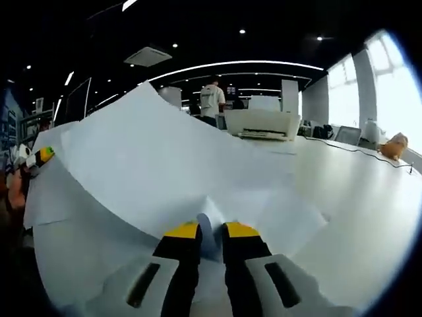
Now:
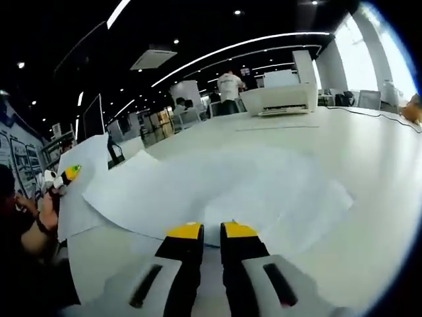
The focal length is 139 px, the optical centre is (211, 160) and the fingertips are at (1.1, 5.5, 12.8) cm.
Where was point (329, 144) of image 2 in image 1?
[305, 172]
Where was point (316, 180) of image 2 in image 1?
[292, 201]
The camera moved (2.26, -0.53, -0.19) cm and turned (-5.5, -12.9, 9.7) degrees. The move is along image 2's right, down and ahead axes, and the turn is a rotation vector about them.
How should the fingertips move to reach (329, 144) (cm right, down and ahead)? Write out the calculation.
In image 1: (305, 172)
Lens distortion: too large to triangulate
Estimated depth ≈ 20.7 cm
Right of the camera ≈ 24.2 cm
Down from the camera ≈ -3.2 cm
From the fingertips = (right, down, depth) − fingertips = (24.2, -3.2, 20.7) − (1.1, 5.5, 12.8) = (23.1, -8.7, 7.9) cm
Between the fingers? no
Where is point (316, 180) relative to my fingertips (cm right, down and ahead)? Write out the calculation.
In image 1: (292, 201)
Lens distortion: too large to triangulate
Estimated depth ≈ 13.8 cm
Right of the camera ≈ 13.3 cm
Down from the camera ≈ 2.5 cm
From the fingertips = (right, down, depth) − fingertips = (13.3, 2.5, 13.8) − (1.1, 5.5, 12.8) = (12.2, -3.0, 1.0) cm
Between the fingers? no
